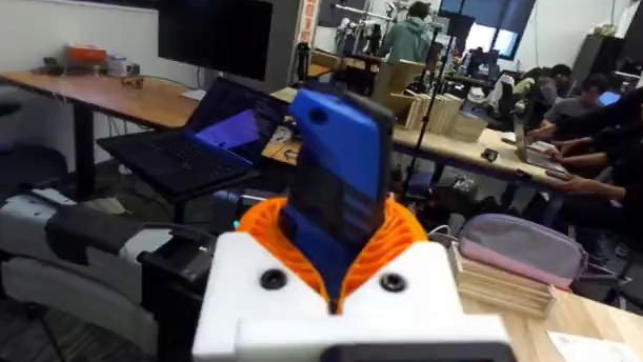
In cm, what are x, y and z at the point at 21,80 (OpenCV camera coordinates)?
(-121.7, -40.9, 155.9)

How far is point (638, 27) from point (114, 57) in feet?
18.37

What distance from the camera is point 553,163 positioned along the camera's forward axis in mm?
1631

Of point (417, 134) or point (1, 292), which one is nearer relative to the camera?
point (1, 292)

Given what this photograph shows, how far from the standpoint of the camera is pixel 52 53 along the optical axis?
5.734 ft

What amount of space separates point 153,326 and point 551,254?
2.105ft

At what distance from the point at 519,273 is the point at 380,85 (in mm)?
1225

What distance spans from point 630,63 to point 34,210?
232.62 inches

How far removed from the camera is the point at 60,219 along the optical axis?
1.190 ft

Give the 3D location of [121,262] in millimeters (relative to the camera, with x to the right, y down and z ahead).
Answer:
(-177, 72, 344)

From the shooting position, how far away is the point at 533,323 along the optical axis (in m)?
0.75

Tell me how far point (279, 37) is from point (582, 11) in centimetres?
426.0

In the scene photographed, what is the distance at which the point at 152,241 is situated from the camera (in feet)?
1.17

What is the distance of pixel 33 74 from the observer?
5.418ft

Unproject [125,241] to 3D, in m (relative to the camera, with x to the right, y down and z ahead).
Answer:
(-0.177, 0.055, 0.350)

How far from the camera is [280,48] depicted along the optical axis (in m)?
2.55

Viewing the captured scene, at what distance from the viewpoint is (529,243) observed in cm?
68.5

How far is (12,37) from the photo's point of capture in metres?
1.58

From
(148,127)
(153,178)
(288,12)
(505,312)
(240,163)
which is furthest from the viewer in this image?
(288,12)

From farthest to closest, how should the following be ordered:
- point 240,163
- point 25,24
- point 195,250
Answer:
point 25,24 > point 240,163 > point 195,250

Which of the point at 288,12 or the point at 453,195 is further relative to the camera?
the point at 288,12

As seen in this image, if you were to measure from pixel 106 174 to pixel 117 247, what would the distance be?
210.0 centimetres

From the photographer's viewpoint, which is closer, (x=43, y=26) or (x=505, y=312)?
(x=505, y=312)
